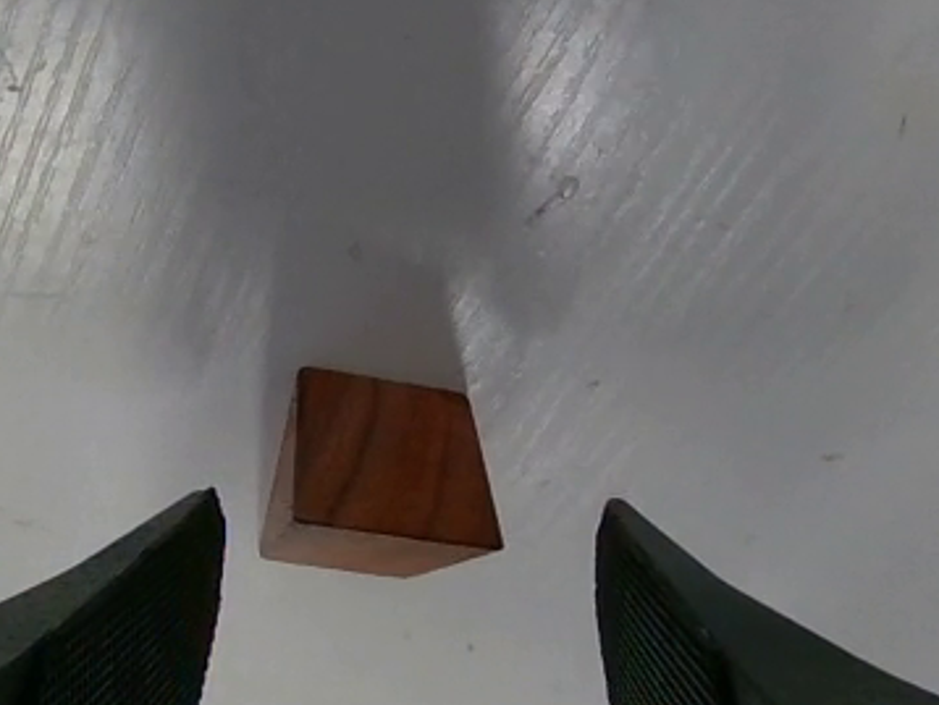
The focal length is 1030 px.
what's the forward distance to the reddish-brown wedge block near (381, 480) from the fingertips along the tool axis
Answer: 0.6 centimetres.
